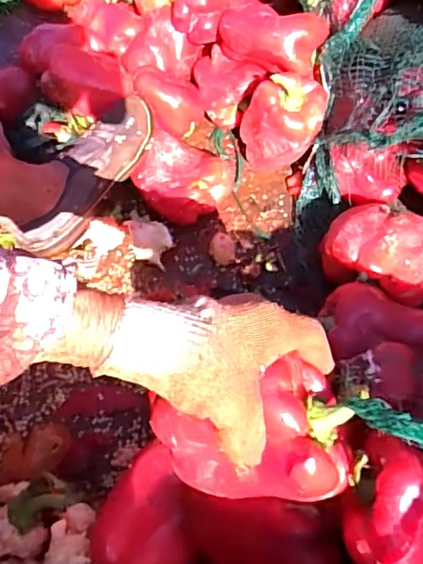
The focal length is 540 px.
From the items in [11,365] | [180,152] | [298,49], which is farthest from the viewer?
[180,152]

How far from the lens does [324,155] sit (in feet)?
2.05

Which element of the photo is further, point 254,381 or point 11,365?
point 254,381

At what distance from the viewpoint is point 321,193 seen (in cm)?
65.1

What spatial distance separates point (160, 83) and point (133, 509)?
475 millimetres

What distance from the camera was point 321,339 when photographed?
358 mm

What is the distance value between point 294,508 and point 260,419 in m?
0.12

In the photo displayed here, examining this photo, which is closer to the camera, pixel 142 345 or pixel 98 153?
pixel 142 345

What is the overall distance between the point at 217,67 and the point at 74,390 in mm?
442

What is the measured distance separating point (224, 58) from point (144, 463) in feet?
1.66

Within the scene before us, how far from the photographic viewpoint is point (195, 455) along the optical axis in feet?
1.22

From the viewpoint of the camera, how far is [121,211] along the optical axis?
66.8 cm

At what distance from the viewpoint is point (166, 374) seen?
0.31 meters

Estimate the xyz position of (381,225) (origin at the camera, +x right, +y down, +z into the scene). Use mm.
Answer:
(175, -59, 556)

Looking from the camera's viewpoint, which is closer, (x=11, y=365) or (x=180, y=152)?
(x=11, y=365)

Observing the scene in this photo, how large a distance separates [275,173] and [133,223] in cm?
20.1

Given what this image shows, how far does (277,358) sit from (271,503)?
12.8 centimetres

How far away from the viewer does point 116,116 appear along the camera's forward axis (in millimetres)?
661

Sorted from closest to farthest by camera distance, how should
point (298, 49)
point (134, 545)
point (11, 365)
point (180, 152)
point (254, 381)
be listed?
1. point (11, 365)
2. point (254, 381)
3. point (134, 545)
4. point (298, 49)
5. point (180, 152)

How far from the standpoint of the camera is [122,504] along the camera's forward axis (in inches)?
17.68

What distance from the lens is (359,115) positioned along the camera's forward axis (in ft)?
1.84

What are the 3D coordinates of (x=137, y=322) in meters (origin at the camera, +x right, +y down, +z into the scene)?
(-0.040, 0.021, 0.300)

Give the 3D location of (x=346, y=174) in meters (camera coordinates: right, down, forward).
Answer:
(0.156, -0.124, 0.615)
